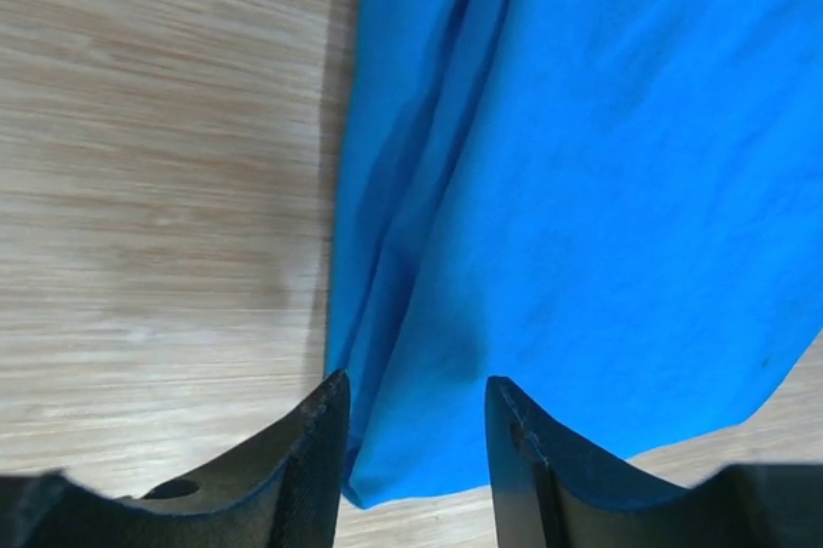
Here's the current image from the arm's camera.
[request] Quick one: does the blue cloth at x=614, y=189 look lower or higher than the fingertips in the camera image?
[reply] Higher
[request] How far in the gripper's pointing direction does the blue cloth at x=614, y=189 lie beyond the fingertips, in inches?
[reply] 2.1 in
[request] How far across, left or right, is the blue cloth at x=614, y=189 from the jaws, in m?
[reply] Right 0.058 m
